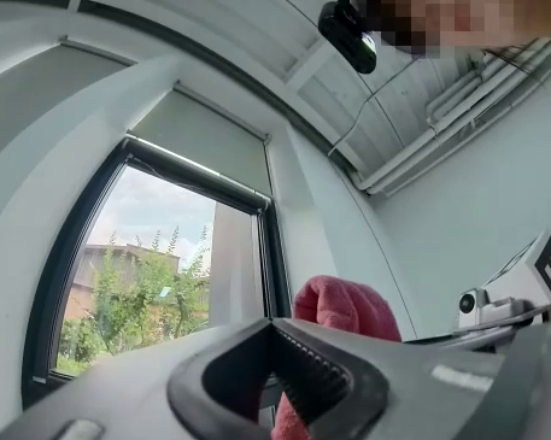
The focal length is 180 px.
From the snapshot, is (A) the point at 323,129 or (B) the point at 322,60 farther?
(A) the point at 323,129

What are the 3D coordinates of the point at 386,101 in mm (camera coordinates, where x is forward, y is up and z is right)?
(1462, 1159, 1088)

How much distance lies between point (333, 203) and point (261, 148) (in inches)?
25.56

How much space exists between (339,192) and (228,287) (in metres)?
0.973

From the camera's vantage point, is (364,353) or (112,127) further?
(112,127)

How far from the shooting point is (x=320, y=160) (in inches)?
52.34

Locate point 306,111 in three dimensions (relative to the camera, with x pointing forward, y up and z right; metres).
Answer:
(1.326, 0.864, 0.253)

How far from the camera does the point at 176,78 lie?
0.871 m

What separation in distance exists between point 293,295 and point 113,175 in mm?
796

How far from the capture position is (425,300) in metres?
1.327

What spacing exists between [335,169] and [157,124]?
4.747ft

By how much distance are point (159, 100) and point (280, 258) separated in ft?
3.399

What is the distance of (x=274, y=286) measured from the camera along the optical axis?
70.8 centimetres

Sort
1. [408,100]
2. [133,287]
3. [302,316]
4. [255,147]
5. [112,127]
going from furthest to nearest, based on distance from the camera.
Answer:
[133,287] > [408,100] > [255,147] > [112,127] > [302,316]

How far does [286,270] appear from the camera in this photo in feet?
2.436

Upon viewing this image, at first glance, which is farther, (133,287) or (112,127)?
(133,287)

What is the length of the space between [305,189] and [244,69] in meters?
0.968

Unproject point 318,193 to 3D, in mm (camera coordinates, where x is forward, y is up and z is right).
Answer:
(857, 128, 208)

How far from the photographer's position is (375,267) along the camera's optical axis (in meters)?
0.901

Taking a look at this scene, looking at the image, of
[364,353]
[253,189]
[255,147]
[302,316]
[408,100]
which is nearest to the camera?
[364,353]

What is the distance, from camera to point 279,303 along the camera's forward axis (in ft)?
2.193

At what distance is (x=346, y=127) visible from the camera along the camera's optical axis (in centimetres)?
165.4

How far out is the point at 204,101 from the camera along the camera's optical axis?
102.0cm
